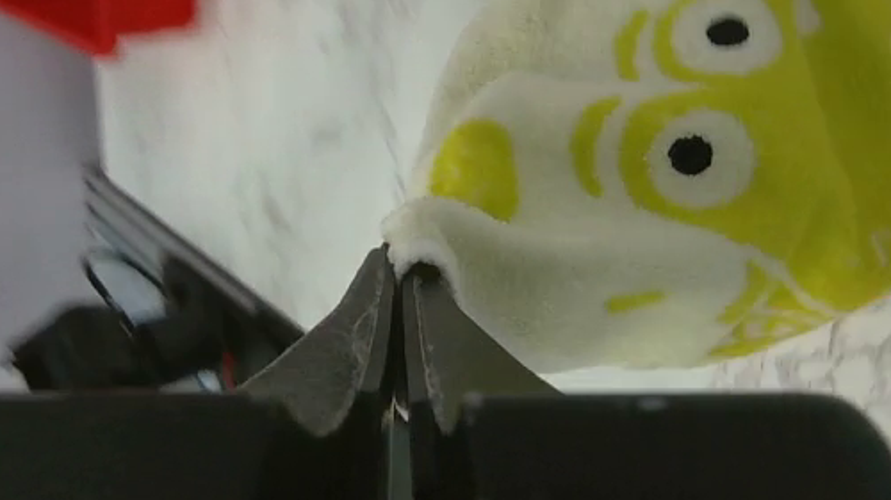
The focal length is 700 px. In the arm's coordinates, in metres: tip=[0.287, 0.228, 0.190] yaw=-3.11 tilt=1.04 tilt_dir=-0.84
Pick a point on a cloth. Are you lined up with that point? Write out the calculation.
Cloth: at (702, 139)
Where the gripper would land if it went straight down: (735, 177)
Gap right in the picture: about 0.013 m, ignoring height (the point only appears left of the landing spot because of the viewpoint)
Gap up in the picture: about 0.020 m
Picture right, in the arm's axes = (cos(yaw), sin(yaw)) = (cos(-3.11), sin(-3.11)) = (-1.000, -0.032)
Picture up, in the arm's axes = (-sin(yaw), cos(yaw)) = (0.032, -1.000)
Move = gap right * picture right + gap up * picture up = 0.013 * (-1.000, -0.032) + 0.020 * (0.032, -1.000) = (-0.012, -0.020) m
Goal = tip + move = (0.287, 0.228) + (-0.012, -0.020) = (0.275, 0.208) m
Length of the move = sqrt((-0.012)^2 + (-0.020)^2) = 0.023 m
Lined up (within 0.02 m)? 0.023 >= 0.02, so no
